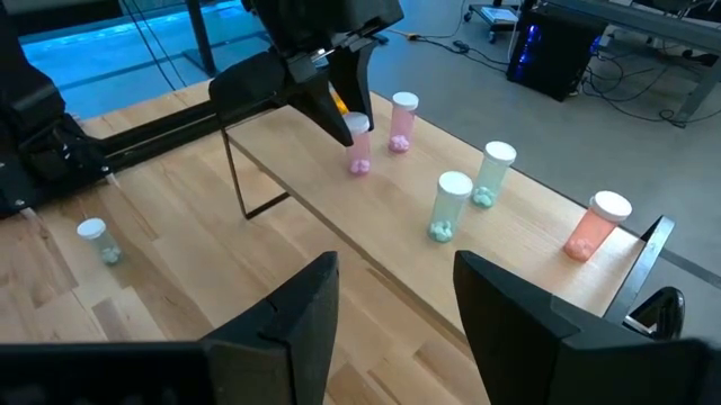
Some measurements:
Query: What is the distance between the camera and the orange-red bottle located at (596,226)?
(A) 1.2 in
(B) 11.4 in
(C) 2.6 in
(D) 5.4 in
Result: B
Query: What is the distance between the camera and pixel (543,375)?
(A) 1.5 in
(B) 2.5 in
Result: B
Query: What is the distance between the camera and pixel (39,51)?
(A) 107.8 in
(B) 53.0 in
Result: A
